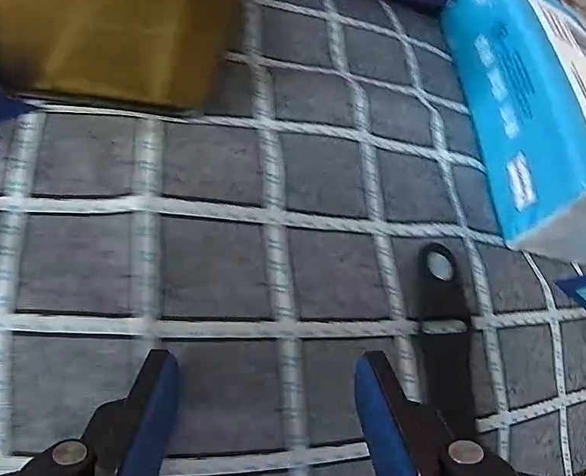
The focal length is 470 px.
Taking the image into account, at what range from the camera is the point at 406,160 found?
19.8 centimetres

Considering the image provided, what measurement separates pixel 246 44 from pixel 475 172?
12.2 cm

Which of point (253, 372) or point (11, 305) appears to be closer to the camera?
point (11, 305)

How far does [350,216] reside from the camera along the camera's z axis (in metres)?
0.173

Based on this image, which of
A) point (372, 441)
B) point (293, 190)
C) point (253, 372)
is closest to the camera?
point (372, 441)

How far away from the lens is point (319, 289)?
0.156 m

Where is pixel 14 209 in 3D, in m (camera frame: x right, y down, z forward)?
(-0.084, -0.009, 0.126)

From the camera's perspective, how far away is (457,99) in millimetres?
238

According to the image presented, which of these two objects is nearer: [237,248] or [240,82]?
[237,248]

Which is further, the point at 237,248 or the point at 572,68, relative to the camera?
the point at 572,68

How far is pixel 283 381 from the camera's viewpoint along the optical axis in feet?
0.450

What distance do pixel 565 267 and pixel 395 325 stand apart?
0.397 ft

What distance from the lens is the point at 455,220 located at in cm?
19.4

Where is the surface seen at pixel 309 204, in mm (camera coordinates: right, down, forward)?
(6, -12, 168)

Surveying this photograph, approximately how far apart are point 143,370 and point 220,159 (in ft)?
0.271

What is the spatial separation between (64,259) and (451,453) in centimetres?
11.3

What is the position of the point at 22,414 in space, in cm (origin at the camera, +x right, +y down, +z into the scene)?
(-7.1, 4.7, 10.4)

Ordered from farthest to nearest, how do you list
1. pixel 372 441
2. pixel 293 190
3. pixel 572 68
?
pixel 572 68 → pixel 293 190 → pixel 372 441

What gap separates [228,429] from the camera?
0.125 meters

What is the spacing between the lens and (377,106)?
0.674 feet

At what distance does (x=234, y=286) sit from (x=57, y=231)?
0.057 m

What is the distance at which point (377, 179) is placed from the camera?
18.6 cm

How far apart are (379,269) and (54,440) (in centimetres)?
12.0
